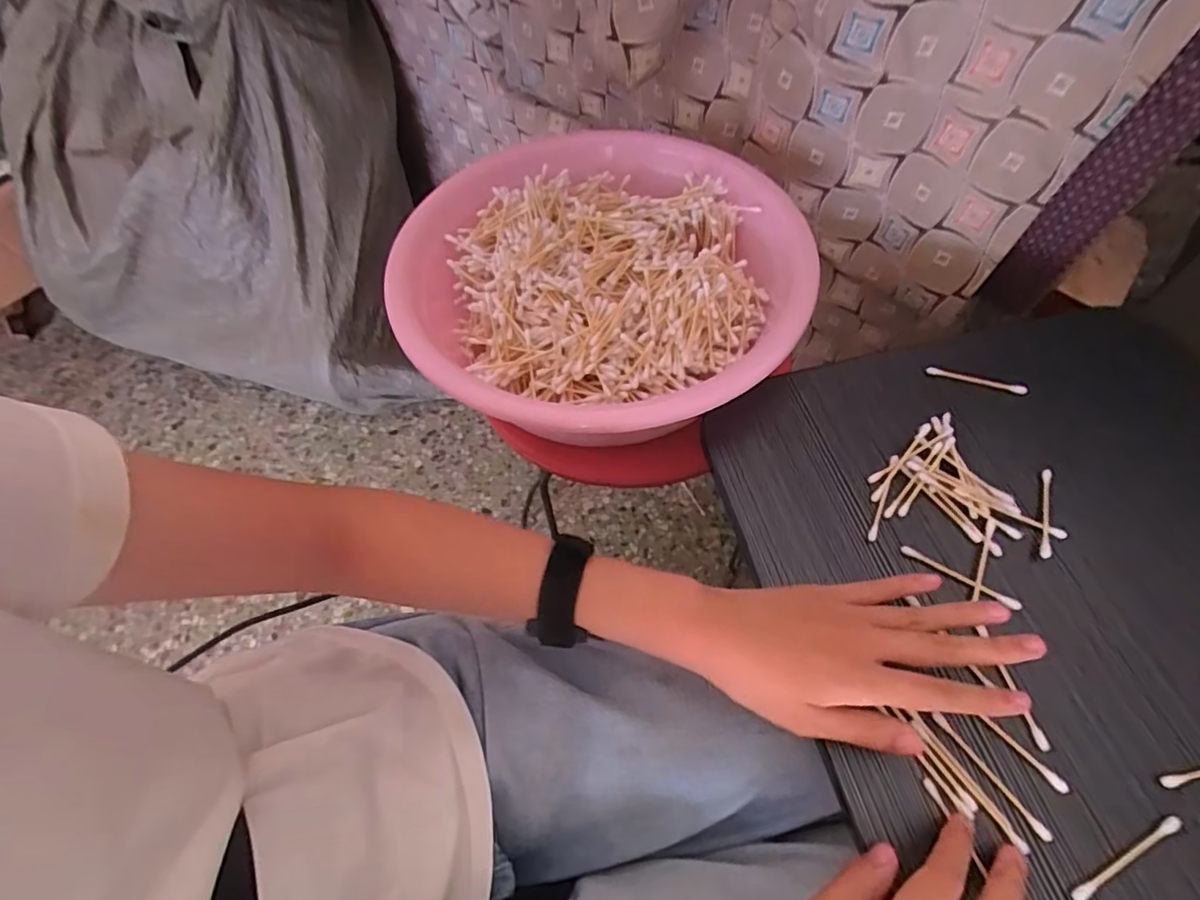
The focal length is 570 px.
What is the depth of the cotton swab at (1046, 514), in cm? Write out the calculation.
Opposite edges: (1046, 468), (1044, 559)
Actual size ≈ 5.9 cm
Size in the image = sqrt((1046 - 1044)^2 + (559 - 468)^2) = 91 px
Distance from the camera = focal length * actual size / size in the image = 570 * 5.9 / 91 = 37.0 cm
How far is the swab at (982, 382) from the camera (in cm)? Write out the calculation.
Opposite edges: (924, 370), (1028, 391)
Actual size ≈ 8.0 cm
Size in the image = sqrt((1028 - 924)^2 + (391 - 370)^2) = 106 px
Distance from the camera = focal length * actual size / size in the image = 570 * 8.0 / 106 = 43.0 cm
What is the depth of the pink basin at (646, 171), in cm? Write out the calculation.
Opposite edges: (384, 288), (818, 288)
Actual size ≈ 37.4 cm
Size in the image = 818 - 384 = 434 px
Distance from the camera = focal length * actual size / size in the image = 570 * 37.4 / 434 = 49.1 cm
